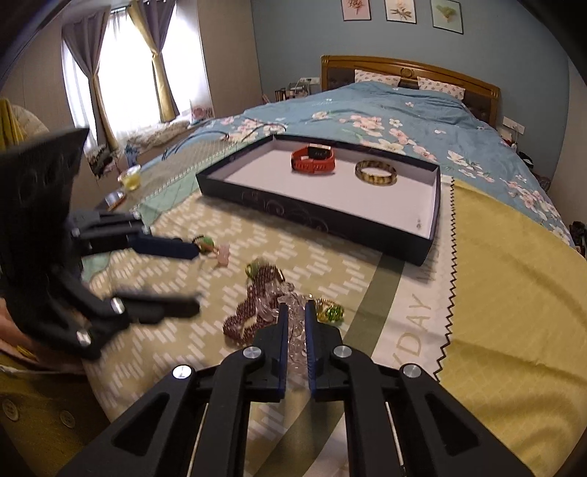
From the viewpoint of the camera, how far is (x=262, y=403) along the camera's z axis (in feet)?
0.381

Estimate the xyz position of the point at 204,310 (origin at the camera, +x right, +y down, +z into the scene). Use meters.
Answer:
(-0.073, 0.046, 0.168)

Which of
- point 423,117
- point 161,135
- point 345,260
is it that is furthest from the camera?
point 161,135

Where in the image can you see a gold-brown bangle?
(376,173)

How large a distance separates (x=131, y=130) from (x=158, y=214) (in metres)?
2.466

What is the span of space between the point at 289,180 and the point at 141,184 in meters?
0.325

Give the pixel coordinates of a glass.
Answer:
(129, 178)

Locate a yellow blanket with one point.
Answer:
[514,275]

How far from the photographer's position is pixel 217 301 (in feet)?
0.573

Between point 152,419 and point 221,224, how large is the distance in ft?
0.727

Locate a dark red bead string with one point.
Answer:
[246, 312]

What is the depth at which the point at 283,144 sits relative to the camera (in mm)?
384

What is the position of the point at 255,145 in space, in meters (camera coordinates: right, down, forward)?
(-0.069, -0.191, 0.360)

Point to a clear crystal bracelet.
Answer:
(294, 330)

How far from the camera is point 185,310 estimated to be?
120 millimetres

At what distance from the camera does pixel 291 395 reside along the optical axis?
0.120m

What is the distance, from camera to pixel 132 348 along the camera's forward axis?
0.464 ft

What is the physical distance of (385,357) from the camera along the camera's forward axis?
5.12 inches

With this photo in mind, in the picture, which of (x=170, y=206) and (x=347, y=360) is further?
(x=170, y=206)

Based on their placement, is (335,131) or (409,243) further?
(335,131)

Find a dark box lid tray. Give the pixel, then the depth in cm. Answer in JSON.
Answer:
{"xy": [330, 217], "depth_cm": 20.2}

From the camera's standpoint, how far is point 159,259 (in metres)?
0.214

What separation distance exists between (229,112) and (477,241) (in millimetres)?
2824
